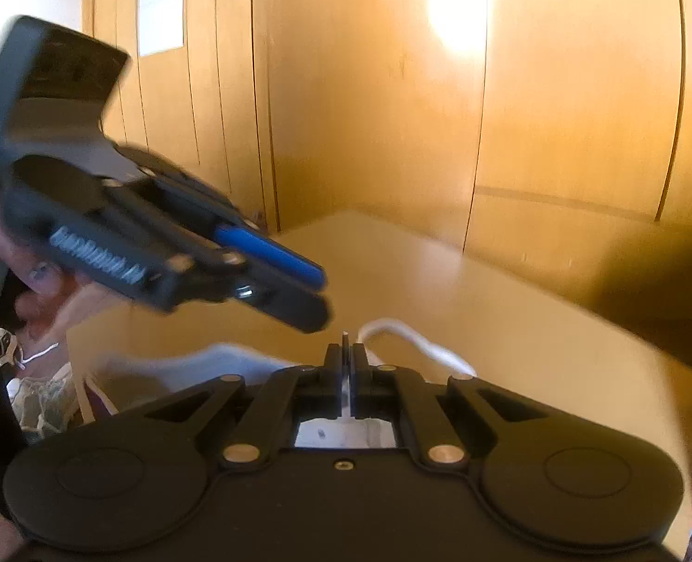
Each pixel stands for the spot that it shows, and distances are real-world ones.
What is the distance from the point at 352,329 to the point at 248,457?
29.7 centimetres

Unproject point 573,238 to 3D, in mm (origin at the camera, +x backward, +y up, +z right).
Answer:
(-489, 73, 385)

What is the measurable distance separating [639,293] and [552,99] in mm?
462

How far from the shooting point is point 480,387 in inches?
3.44

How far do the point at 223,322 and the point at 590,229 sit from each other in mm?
578

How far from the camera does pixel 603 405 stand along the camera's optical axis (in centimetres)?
23.9

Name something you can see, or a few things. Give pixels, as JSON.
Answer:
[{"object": "white shoe", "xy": [230, 362]}]

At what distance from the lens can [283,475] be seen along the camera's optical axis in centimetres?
5.6

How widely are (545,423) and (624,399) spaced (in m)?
0.294

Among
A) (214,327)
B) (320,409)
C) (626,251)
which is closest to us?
(320,409)

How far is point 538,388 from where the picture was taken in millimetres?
270

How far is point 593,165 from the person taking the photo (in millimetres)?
417

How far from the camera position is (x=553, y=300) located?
0.375 meters

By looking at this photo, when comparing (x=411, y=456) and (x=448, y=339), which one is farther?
(x=448, y=339)

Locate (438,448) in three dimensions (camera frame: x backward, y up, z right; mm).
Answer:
(-62, -34, 19)

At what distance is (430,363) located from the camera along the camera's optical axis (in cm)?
30.9

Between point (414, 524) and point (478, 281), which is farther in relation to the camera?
point (478, 281)

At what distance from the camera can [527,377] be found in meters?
0.283
